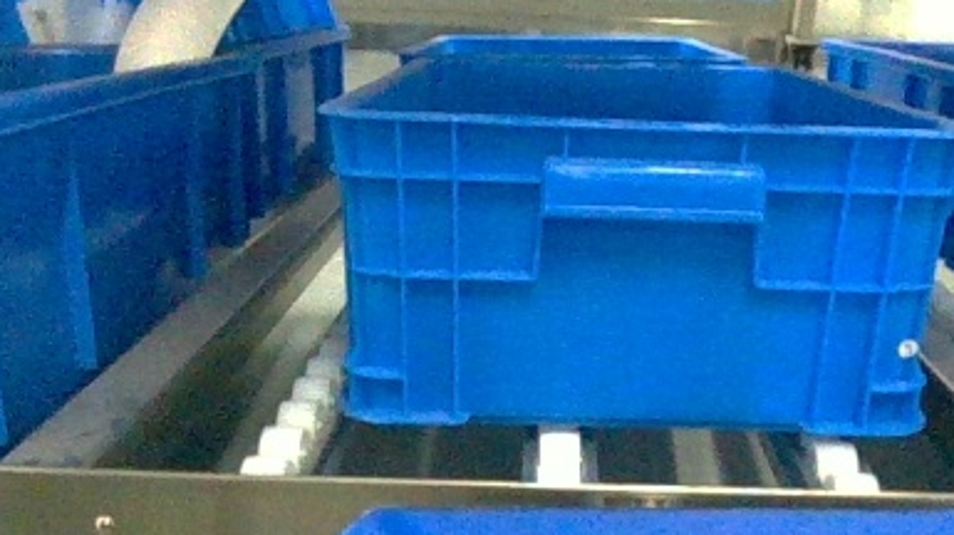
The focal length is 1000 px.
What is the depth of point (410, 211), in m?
0.47
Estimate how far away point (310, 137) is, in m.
1.12
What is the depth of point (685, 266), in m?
0.49
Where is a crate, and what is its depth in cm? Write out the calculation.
Location: (643, 253)
Endpoints: (342, 226), (939, 244)
Apparent span = sqrt((939 - 342)^2 + (244 - 226)^2) = 597 px
Real span ≈ 29.2 cm
Distance from the camera = focal length * real span / apparent span = 1000 * 29.2 / 597 = 48.9 cm
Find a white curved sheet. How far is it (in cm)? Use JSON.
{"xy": [209, 8], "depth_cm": 77.1}
